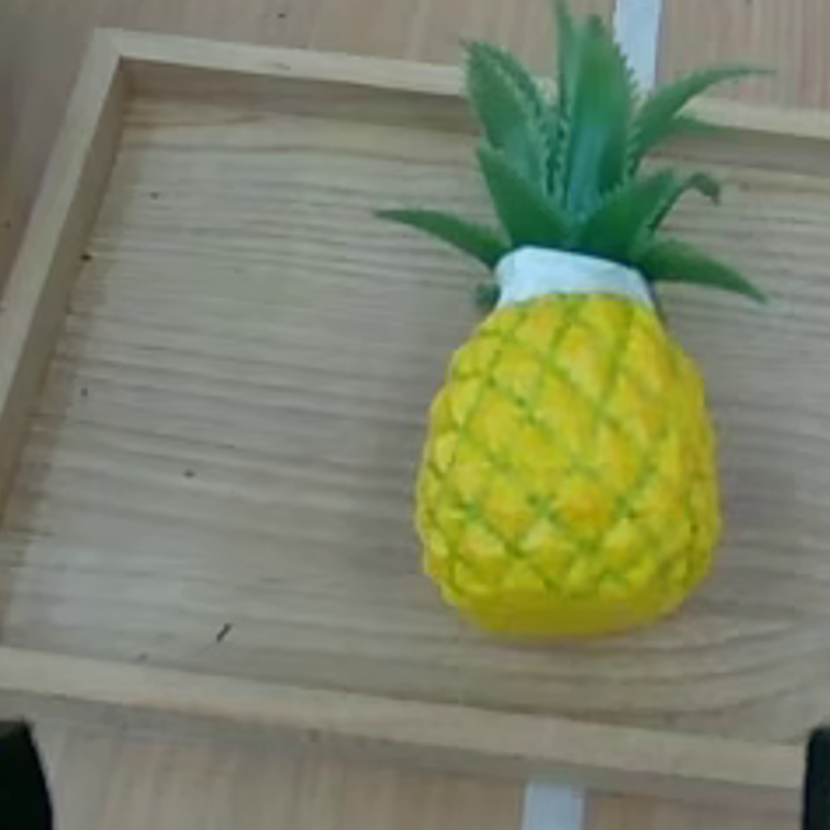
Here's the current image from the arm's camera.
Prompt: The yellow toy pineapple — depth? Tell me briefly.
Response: Depth: 0.238 metres.

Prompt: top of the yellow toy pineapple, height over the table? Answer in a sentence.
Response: Its top is 0.069 metres up.

